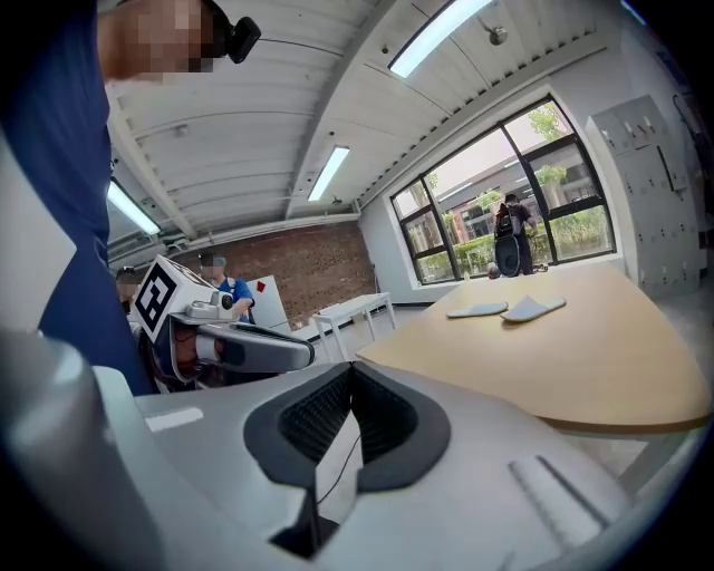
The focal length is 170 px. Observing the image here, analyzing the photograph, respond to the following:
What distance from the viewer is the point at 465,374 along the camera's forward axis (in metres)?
0.330

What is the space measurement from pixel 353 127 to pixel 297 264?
2.679m

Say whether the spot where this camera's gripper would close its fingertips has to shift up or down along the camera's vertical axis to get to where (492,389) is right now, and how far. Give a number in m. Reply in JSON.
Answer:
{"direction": "down", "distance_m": 0.171}

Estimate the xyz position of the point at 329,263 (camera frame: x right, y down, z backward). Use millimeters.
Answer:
(-562, -383, -3835)

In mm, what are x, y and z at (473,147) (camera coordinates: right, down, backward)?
(1866, -2072, -1878)

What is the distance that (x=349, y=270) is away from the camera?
13.335 feet

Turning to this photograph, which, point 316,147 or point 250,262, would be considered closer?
point 316,147

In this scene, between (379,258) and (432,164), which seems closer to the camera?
(432,164)

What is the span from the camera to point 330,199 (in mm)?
3470

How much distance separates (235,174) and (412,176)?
294.8cm

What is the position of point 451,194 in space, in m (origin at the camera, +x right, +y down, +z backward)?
(1.703, -1.503, -2.517)

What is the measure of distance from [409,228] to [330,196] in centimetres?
183.8

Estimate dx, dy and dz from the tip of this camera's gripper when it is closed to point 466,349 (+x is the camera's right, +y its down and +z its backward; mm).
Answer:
(340, 152, -314)

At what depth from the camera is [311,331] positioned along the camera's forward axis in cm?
343.6

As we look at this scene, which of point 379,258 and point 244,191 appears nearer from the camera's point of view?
point 244,191

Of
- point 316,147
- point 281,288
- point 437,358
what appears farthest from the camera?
point 281,288

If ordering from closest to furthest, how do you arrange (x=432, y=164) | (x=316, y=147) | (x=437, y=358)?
(x=437, y=358) → (x=316, y=147) → (x=432, y=164)

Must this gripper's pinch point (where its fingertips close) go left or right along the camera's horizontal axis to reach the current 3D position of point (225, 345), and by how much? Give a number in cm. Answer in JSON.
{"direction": "left", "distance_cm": 9.3}

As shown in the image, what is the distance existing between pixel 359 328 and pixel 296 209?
112.16 inches

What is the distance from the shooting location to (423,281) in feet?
11.645

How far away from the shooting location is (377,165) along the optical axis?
269.9 cm

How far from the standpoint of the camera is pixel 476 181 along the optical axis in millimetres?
2081

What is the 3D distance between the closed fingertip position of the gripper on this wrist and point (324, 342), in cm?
201.6

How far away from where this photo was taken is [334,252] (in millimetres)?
3924

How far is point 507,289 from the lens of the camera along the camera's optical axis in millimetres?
714

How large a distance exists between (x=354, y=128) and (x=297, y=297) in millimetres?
3068

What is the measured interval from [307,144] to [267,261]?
232.3 cm
